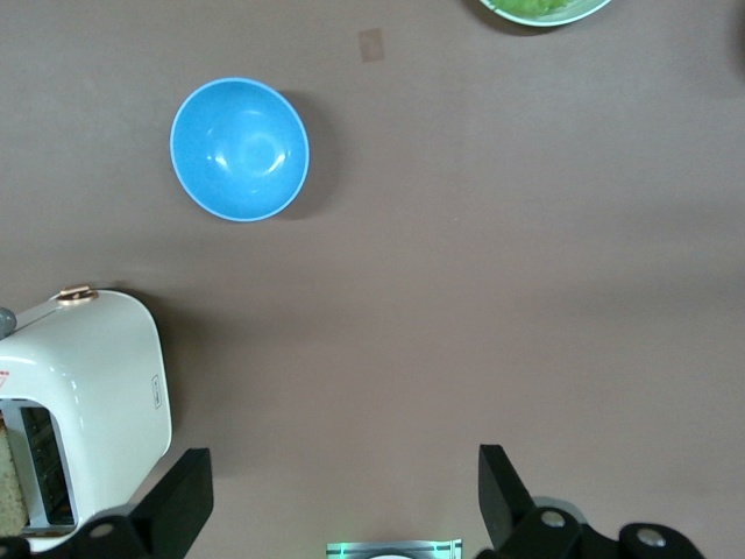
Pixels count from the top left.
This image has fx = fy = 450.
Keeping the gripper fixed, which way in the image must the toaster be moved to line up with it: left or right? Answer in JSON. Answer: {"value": "right"}
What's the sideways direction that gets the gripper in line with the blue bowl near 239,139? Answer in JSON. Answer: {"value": "left"}
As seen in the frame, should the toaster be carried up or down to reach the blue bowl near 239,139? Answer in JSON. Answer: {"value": "up"}
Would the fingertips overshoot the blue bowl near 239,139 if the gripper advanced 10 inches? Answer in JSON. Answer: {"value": false}
